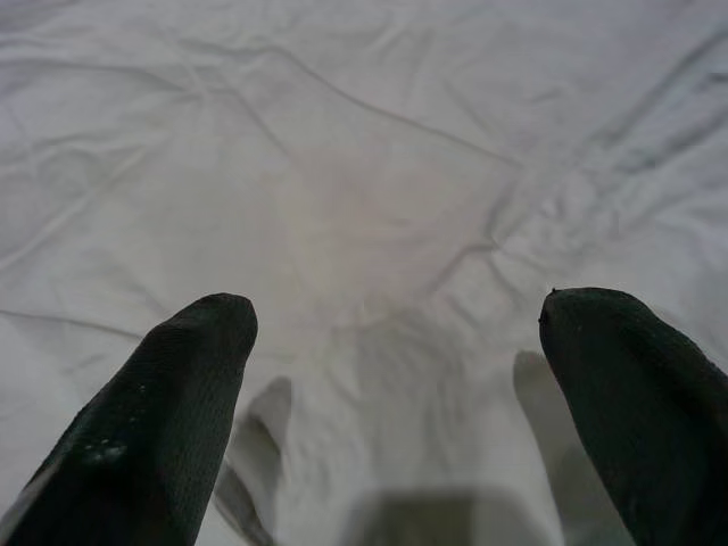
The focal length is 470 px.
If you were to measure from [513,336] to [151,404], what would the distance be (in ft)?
0.36

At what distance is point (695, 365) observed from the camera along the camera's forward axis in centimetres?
6.5

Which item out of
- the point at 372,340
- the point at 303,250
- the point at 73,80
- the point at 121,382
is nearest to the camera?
the point at 121,382

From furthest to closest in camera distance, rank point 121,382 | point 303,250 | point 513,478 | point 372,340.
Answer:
point 303,250, point 372,340, point 513,478, point 121,382

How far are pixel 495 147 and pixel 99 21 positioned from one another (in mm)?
253

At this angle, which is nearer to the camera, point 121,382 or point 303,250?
point 121,382

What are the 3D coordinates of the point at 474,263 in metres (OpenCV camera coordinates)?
(0.037, -0.003, 0.162)

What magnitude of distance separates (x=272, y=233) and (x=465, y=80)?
0.11 m

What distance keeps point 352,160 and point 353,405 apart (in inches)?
4.14

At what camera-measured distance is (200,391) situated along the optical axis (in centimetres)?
7.1

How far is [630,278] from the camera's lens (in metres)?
0.14

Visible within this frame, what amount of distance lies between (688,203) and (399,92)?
0.12 metres

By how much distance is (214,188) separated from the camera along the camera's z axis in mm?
211

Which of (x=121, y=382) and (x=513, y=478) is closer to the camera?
(x=121, y=382)

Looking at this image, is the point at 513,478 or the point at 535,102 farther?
the point at 535,102

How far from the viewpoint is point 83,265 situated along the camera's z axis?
206 mm

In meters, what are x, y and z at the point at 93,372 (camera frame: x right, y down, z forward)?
(-0.108, 0.040, 0.182)

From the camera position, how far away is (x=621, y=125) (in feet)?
0.55

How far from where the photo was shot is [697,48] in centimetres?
16.9

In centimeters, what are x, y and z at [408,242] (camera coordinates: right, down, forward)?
(1.5, -1.1, 17.6)

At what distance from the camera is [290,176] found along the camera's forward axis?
20.5cm

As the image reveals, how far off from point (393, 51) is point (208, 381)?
0.623 ft

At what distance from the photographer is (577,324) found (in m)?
0.09
